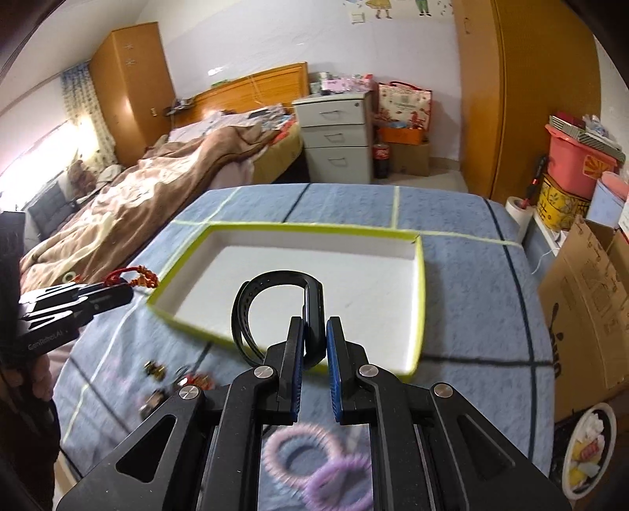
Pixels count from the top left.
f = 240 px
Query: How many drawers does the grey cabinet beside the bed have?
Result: The grey cabinet has three drawers.
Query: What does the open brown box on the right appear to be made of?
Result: Cardboard
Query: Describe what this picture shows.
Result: A dark gripper holds a black loop above a blue cloth-covered surface, with a green-rimmed white board, fuzzy rings and small trinkets on it. Behind it is a cluttered bedroom with an unmade bed, a grey drawer unit and wooden wardrobes. Another gripper reaches in from the left, holding something red and beaded.
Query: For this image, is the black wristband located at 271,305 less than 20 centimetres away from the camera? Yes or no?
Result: No.
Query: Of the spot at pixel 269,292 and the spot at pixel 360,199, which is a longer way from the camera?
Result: spot at pixel 360,199
